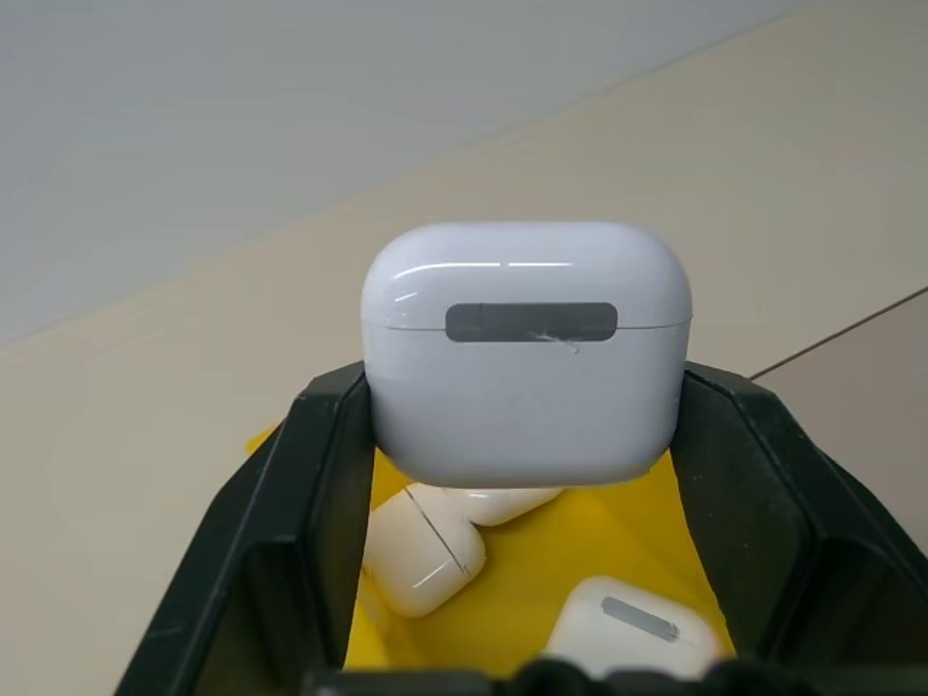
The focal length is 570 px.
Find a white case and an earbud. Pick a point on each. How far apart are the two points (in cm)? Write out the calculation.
White case: pixel (527, 341), depth ≈ 8.3 cm
Earbud: pixel (424, 551), depth ≈ 21.9 cm
Difference in the image plane ≈ 8.2 cm
Depth difference = 21.9 - 8.3 = 13.6 cm
Straight-line distance = sqrt(difference in the image plane^2 + depth difference^2) = sqrt(8.2^2 + 13.6^2) = 15.9 cm
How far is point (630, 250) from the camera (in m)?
0.082
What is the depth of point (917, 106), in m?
0.422
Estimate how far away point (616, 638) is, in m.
0.178
